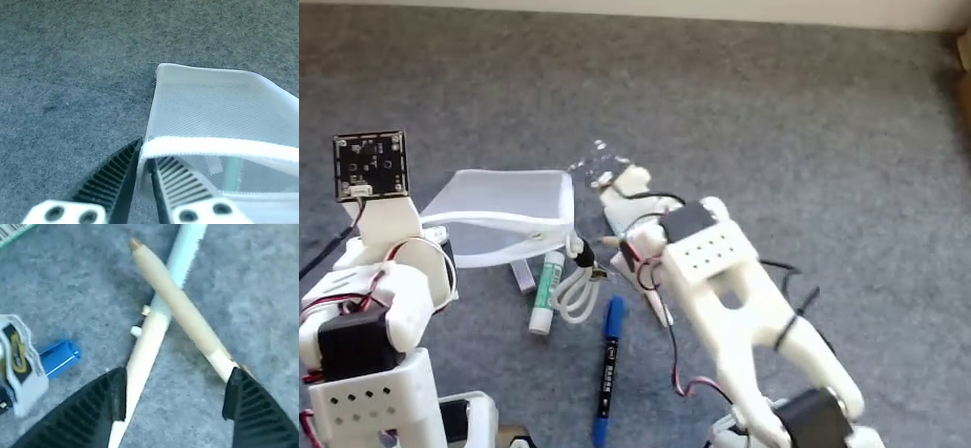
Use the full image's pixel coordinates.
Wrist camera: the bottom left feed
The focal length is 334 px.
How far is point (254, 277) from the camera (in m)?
0.184
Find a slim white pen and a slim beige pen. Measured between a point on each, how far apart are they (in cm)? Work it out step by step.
Slim white pen: pixel (182, 255), depth ≈ 17.2 cm
Slim beige pen: pixel (199, 329), depth ≈ 16.9 cm
Difference across the image ≈ 3.9 cm
Depth difference = 17.2 - 16.9 = 0.3 cm
Straight-line distance = √(difference across the image² + depth difference²) = √(3.9² + 0.3²) = 3.9 cm
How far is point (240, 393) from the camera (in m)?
0.110
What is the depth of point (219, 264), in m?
0.181
